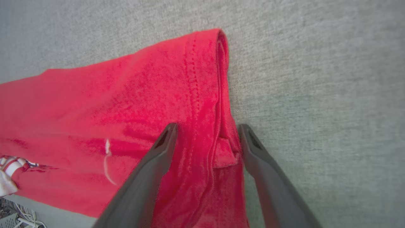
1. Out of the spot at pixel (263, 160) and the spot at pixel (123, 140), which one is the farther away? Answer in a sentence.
Of the pair the spot at pixel (263, 160) and the spot at pixel (123, 140), the one farther out is the spot at pixel (123, 140).
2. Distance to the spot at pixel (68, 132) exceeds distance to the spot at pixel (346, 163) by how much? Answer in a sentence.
The difference in camera distance, the spot at pixel (68, 132) minus the spot at pixel (346, 163), is 6.0cm.
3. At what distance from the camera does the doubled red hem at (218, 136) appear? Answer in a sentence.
The distance from the camera to the doubled red hem at (218, 136) is 9.6cm.
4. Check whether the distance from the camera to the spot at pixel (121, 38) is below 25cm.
Yep.
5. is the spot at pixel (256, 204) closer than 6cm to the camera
Nope.
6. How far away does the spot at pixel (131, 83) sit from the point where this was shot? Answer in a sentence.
Seen from the camera, the spot at pixel (131, 83) lies at a depth of 10.8cm.
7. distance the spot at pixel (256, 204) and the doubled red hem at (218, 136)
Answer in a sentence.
The straight-line distance between the spot at pixel (256, 204) and the doubled red hem at (218, 136) is 5.3cm.
